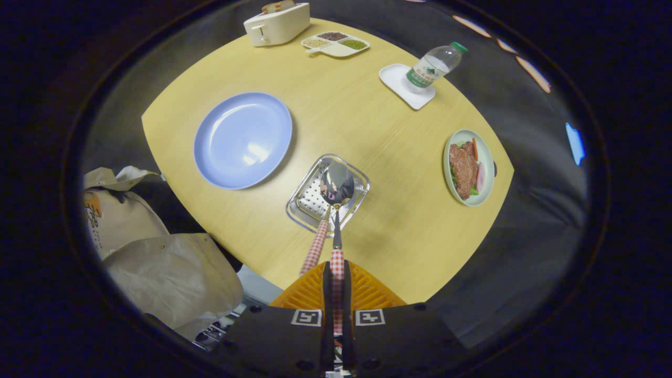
<question>What distance separates the empty blue plate at [242, 139] from the matching fork at [315, 249]? Use cm.</question>
<answer>About 28.0 cm.</answer>
<question>From this vantage point, how far off is the surface at [394, 254]? Use cm.</question>
<answer>The depth is 34.6 cm.</answer>
<question>Length of the straight line joining the surface at [268, 97] and the surface at [407, 310]? Use cm.</question>
<answer>About 38.6 cm apart.</answer>
<question>Tell me the depth offset from the matching fork at [315, 249] to the empty blue plate at [242, 139]. Use cm.</question>
<answer>Close to 13.0 cm.</answer>
<question>Camera-wise, the surface at [268, 97] or the surface at [407, 310], which is closer?</question>
<answer>The surface at [407, 310] is nearer the lens.</answer>
<question>how far away is the surface at [217, 215] from the camera in this shot
Use cm.</question>
<answer>That's 29.7 cm.</answer>
